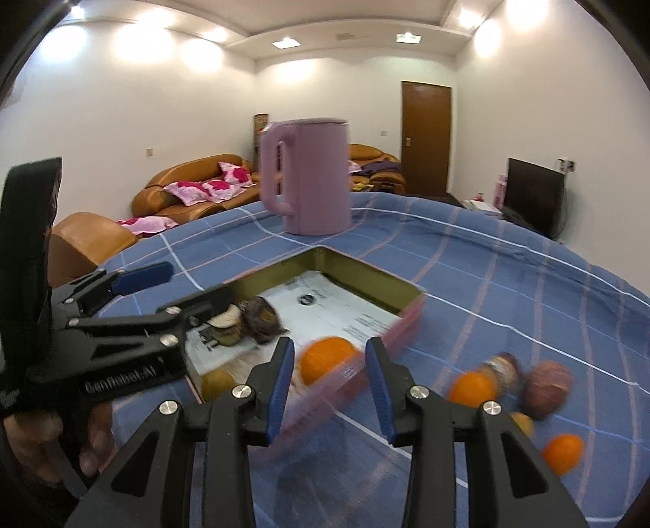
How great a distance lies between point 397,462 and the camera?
126mm

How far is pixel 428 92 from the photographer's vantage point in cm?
307.4

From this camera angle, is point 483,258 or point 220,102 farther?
point 220,102

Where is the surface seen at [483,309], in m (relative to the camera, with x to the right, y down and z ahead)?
(0.186, 0.036, 0.256)

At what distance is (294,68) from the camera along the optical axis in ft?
10.65

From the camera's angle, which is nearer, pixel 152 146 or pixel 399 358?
pixel 399 358

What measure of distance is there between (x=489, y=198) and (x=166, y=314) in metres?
3.11

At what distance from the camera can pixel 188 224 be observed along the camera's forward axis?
446mm

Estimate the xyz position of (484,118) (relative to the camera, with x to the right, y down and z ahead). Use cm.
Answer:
(191.5, -196.4, 211.7)

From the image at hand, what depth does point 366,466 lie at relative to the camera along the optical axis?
4.98 inches

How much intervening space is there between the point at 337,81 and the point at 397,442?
4.72 meters

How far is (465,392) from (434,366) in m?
0.05

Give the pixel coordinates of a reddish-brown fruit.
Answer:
(547, 390)

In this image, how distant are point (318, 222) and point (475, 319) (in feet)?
1.01

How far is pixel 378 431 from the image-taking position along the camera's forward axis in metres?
0.15

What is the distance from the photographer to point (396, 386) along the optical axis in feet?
0.26

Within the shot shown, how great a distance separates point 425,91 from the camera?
3.08 metres

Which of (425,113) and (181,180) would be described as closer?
(181,180)
